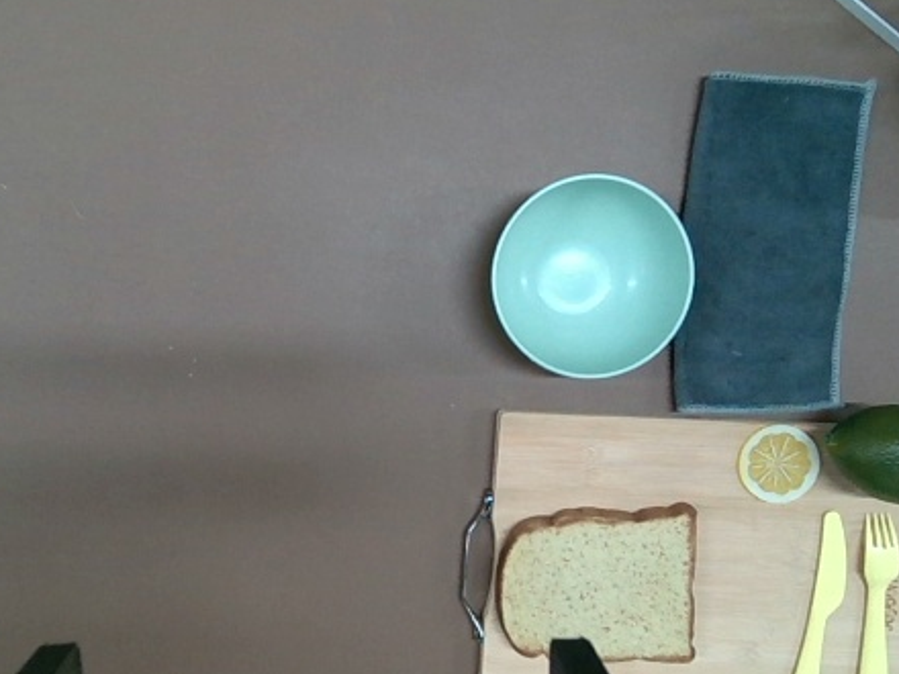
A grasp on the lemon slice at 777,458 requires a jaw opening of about 6 cm.
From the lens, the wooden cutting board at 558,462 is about 57 cm away.
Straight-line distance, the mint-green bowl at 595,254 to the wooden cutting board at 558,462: 15 cm.
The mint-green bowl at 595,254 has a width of 13 cm.
